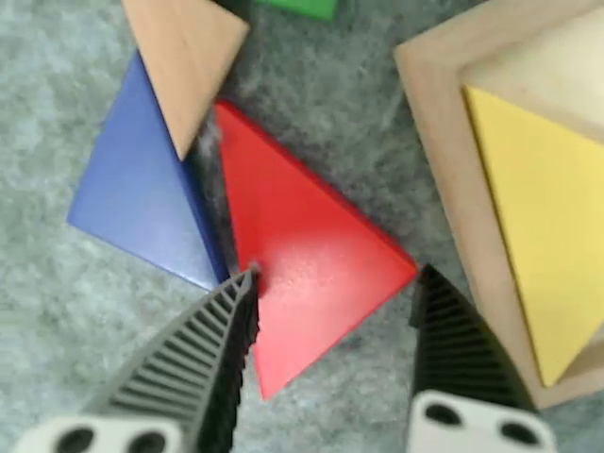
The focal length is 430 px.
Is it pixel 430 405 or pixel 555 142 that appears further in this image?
pixel 555 142

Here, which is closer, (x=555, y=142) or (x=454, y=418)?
(x=454, y=418)

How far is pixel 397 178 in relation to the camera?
11.4 centimetres

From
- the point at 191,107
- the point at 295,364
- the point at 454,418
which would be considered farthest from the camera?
the point at 295,364

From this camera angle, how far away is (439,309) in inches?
3.93

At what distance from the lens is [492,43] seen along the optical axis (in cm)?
9.3

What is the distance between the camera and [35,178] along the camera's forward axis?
111 millimetres

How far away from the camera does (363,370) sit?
138 millimetres

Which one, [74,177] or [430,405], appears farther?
[74,177]

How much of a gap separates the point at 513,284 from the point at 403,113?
0.181 ft

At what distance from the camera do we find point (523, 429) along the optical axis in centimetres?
6.9

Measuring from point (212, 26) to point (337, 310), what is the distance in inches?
3.00

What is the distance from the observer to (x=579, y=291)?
116mm

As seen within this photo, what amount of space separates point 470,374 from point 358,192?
53 mm

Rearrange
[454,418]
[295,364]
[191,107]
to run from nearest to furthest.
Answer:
1. [454,418]
2. [191,107]
3. [295,364]

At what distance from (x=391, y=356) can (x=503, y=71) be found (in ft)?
0.286

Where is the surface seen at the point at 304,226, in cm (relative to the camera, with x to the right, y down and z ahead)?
(0.1, -0.1, 10.8)

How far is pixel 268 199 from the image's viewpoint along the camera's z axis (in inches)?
4.12

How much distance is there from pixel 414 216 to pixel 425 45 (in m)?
0.045

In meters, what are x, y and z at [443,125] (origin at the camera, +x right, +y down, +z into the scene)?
(0.033, -0.024, 0.099)

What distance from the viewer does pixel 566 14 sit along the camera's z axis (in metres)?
0.091

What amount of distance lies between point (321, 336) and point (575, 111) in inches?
3.43

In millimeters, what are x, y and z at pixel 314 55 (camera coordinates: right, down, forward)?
(3, -41, 102)
